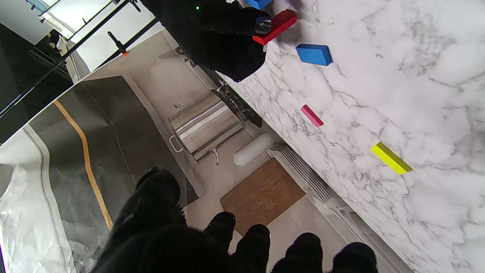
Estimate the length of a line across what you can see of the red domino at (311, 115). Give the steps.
True span ~ 4.3 cm
Edges: (303, 106), (320, 125)
Apparent span = sqrt((320 - 303)**2 + (125 - 106)**2) = 25 px
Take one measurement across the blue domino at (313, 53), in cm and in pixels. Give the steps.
True span ~ 1.9 cm
Edges: (313, 63), (315, 44)
Apparent span = sqrt((315 - 313)**2 + (63 - 44)**2) = 19 px
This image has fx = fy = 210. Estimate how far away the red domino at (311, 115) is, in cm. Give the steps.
Depth = focal length * true span / apparent span = 210 * 4.3 / 25 = 36.1 cm
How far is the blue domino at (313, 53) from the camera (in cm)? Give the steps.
Depth = focal length * true span / apparent span = 210 * 1.9 / 19 = 21.0 cm
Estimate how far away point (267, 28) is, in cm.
19.5
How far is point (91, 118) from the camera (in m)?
0.931
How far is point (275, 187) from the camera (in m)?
0.686
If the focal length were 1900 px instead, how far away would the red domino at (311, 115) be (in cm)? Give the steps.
Depth = focal length * true span / apparent span = 1900 * 4.3 / 25 = 326.8 cm
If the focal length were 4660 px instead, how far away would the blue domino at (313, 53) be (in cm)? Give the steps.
Depth = focal length * true span / apparent span = 4660 * 1.9 / 19 = 466.0 cm
